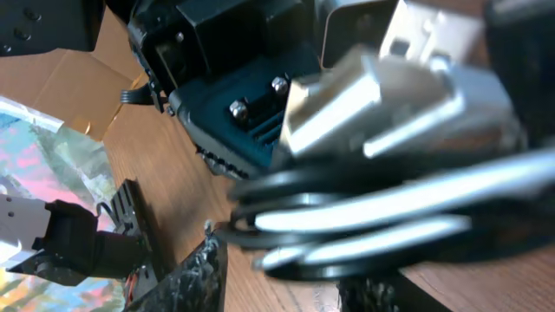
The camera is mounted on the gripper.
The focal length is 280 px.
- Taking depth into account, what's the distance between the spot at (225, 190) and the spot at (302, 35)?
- about 30.9 cm
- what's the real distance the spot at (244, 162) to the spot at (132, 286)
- about 38.8 cm
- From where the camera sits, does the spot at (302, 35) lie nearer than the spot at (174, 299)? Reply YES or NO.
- NO
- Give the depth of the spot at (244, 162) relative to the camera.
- about 10.7 cm
